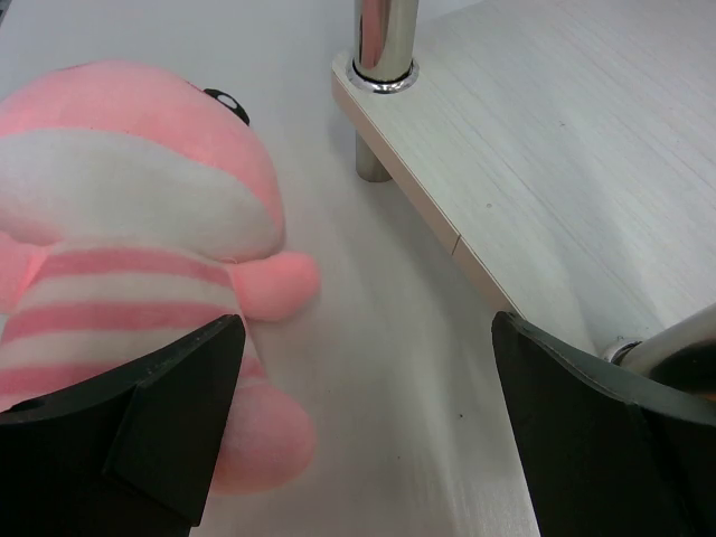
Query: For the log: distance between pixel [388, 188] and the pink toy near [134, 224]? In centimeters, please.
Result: They're about 13.5 cm apart.
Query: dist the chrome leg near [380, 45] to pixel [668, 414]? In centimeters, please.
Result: It comes to 15.9 cm.
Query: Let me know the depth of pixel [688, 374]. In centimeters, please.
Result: Pixel [688, 374] sits about 10.1 cm away.
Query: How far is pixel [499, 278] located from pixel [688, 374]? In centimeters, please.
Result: Approximately 6.0 cm.
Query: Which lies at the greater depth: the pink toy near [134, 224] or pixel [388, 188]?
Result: The more distant is pixel [388, 188].
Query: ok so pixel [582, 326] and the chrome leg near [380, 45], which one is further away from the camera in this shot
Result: The more distant is the chrome leg near [380, 45].
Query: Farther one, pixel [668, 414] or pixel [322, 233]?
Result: I'd go with pixel [322, 233].
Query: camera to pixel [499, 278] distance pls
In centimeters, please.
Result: It's about 14.8 cm away.
